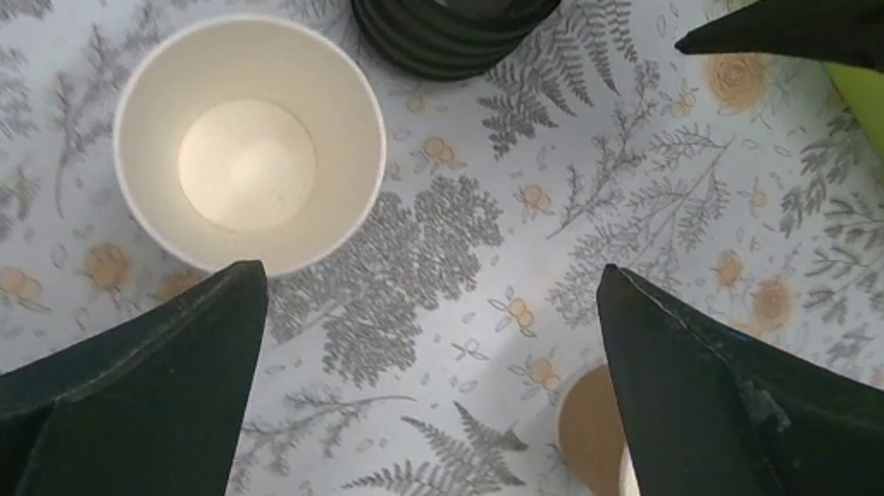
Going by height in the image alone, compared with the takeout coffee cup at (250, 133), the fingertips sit lower.
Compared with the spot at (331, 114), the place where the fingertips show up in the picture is lower.
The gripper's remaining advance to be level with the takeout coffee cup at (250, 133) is 13.3 cm.
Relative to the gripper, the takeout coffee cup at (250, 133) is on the left.
